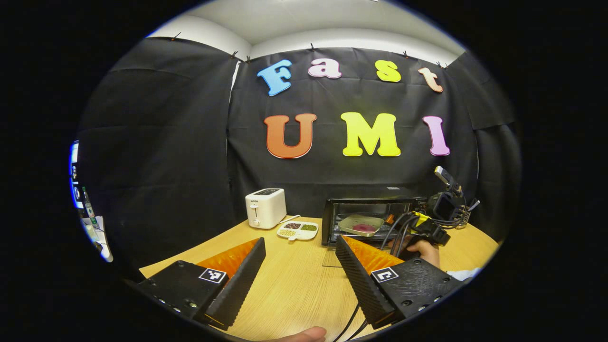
Q: Work out how far point (x=327, y=176) is from the camera's viewpoint. Roughly is fine. Don't use digits.
A: Thirty-one inches
Q: In terms of distance to the camera, which is greater: point (x=247, y=235) or point (x=223, y=146)?
A: Point (x=223, y=146)
Q: what is distance of point (x=259, y=255) to the camera
Roughly is fine. Don't use digits.
A: Five inches
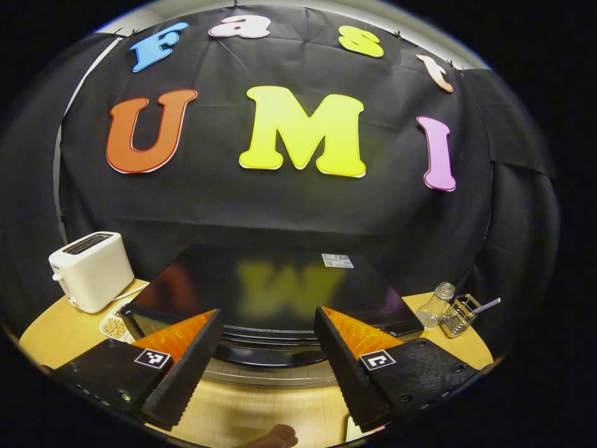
Q: Work out how far the black electric oven @ (x=275, y=283) is from the camera's viewpoint. Roughly is fine. Don't use digits.
A: Nine inches
Q: In terms of distance to the camera, which is greater: point (x=334, y=307) or point (x=407, y=207)?
A: Point (x=407, y=207)
Q: what is distance of point (x=432, y=300) to the camera
Roughly is fine. Don't use digits.
A: Ten inches
